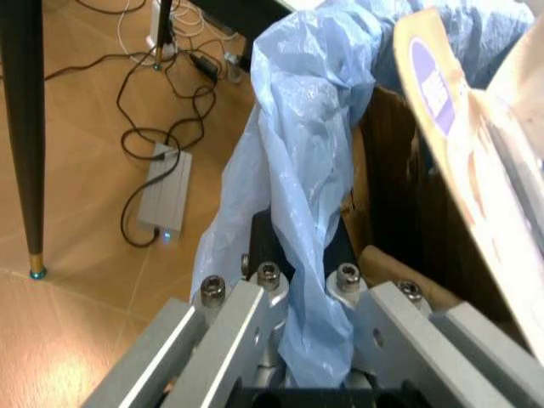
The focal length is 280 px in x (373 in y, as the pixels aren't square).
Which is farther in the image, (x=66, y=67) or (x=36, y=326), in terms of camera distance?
(x=66, y=67)

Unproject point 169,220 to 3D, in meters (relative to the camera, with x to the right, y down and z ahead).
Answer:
(-0.326, 0.036, 0.892)

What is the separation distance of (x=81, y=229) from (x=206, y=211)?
38.3cm

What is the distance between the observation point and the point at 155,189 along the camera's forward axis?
0.916 meters

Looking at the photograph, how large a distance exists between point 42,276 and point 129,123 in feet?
1.579

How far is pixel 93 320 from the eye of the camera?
0.734 m

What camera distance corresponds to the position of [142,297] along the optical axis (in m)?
0.805

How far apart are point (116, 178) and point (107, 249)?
7.62 inches

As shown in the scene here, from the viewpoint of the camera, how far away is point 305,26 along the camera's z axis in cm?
10.1

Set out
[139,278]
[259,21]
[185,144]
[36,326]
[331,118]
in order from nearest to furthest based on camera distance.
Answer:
[331,118] < [259,21] < [36,326] < [139,278] < [185,144]

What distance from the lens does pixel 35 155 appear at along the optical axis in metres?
0.476

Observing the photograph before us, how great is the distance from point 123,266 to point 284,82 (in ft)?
2.827

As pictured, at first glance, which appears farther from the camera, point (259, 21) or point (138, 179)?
point (138, 179)

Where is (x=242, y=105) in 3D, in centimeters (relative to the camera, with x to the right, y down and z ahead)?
(-13.1, -35.8, 131.6)

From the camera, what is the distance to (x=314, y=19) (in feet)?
0.336

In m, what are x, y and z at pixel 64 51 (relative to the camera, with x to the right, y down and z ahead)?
(-0.780, -0.439, 1.035)

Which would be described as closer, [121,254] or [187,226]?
[121,254]

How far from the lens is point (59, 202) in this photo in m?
0.817

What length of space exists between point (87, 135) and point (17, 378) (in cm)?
56.9

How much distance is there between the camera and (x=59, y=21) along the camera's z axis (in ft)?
3.552

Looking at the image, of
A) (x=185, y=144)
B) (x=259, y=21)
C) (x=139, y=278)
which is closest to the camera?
(x=259, y=21)

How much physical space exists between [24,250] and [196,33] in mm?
1035

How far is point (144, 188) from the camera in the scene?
94.2 centimetres
